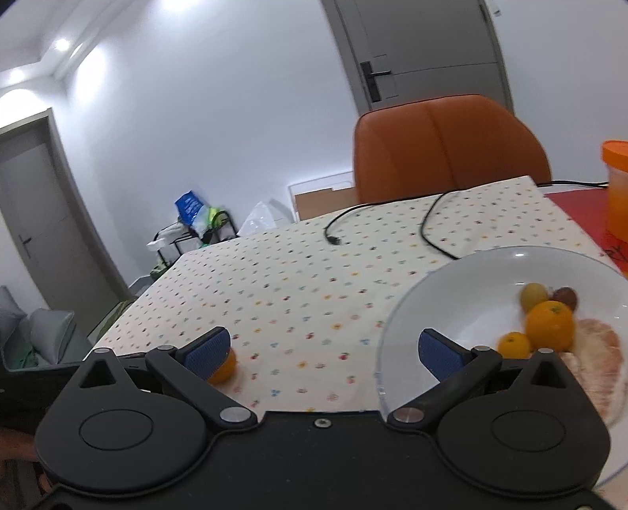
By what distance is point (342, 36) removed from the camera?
126.2 centimetres

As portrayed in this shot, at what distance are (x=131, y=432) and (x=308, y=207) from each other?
5.694 ft

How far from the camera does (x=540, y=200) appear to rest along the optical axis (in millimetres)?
332

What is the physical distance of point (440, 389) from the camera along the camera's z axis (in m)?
0.064

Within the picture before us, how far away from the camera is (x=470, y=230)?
0.325m

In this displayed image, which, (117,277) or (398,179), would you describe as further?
(117,277)

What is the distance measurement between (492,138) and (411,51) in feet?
3.523

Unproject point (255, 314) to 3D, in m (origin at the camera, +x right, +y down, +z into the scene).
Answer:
(-0.066, 0.067, 0.323)

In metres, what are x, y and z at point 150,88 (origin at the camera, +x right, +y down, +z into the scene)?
(-1.155, -1.171, 1.594)

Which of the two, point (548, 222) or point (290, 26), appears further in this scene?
point (290, 26)

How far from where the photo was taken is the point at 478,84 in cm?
121.4

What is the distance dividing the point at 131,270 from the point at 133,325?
8.440 feet

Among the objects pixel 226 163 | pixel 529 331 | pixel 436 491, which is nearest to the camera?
pixel 436 491

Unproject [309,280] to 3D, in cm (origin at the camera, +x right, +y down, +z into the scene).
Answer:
(-0.5, 3.0, 34.9)

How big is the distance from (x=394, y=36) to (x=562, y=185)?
1.332m

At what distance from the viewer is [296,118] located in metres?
1.564

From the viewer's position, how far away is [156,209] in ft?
6.869

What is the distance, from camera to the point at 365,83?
1377 mm

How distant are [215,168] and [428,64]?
1.447 m

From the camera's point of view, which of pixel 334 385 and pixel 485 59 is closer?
pixel 334 385

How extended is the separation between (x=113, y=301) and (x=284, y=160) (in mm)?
2130

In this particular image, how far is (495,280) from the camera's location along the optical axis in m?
0.210

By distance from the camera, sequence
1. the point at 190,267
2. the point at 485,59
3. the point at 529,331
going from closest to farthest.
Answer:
1. the point at 529,331
2. the point at 190,267
3. the point at 485,59
